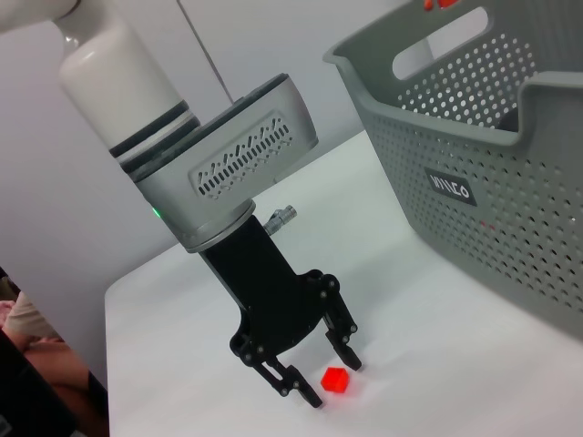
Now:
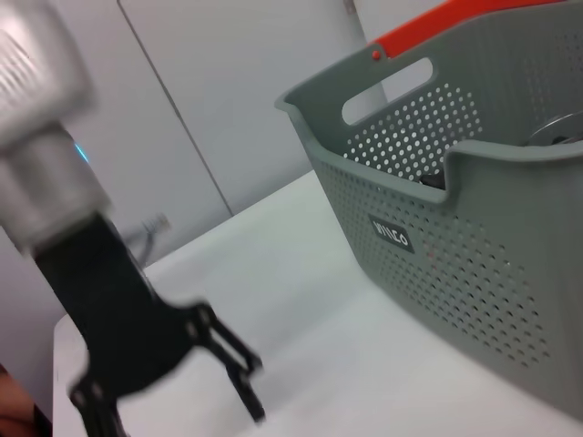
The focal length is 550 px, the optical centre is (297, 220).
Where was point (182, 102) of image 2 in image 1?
[224, 68]
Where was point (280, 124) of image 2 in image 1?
[323, 88]
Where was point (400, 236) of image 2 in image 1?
[460, 188]
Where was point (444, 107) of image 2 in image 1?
[500, 60]
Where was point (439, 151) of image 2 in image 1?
[495, 106]
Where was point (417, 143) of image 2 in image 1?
[471, 98]
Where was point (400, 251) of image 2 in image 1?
[460, 205]
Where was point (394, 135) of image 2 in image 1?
[447, 89]
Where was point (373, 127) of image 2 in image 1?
[424, 81]
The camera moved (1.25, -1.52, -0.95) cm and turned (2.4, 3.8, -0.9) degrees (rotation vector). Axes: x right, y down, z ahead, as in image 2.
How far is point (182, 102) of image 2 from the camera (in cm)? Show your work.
Match in image 1: (224, 68)
Lens distortion: small
Without the rotation = (224, 68) rotated by (-2.4, -3.8, 0.9) degrees = (190, 90)
Shift in y = 90 - 102 = -12 px
Pixels from centre = 90 - 220 = -130 px
Depth = (focal length · move down - pixels from centre · move ahead) / shift = (550 · (-1.52) - (-130) · (-0.95)) / (-12) = (-836 - 123.5) / (-12) = -959.5 / (-12) = 80.0 cm
